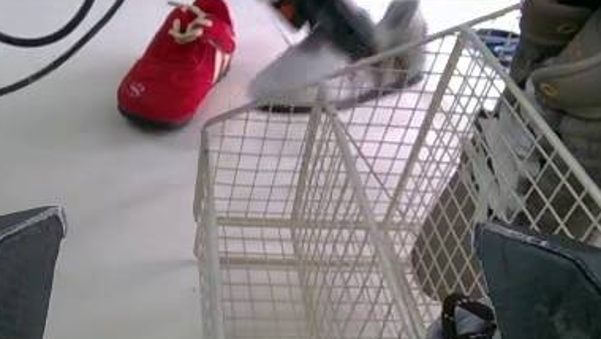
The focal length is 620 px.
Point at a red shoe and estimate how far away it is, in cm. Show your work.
Pixel: (165, 86)
Opposite edges: (153, 43), (213, 87)
Size in pixels = sqrt((213 - 153)**2 + (87 - 43)**2) = 74 px
Real size ~ 6.4 cm
Distance = focal length * real size / size in pixels = 620 * 6.4 / 74 = 53.6 cm
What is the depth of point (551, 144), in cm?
25.0
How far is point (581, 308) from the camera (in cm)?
7.3
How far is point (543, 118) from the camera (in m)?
0.256
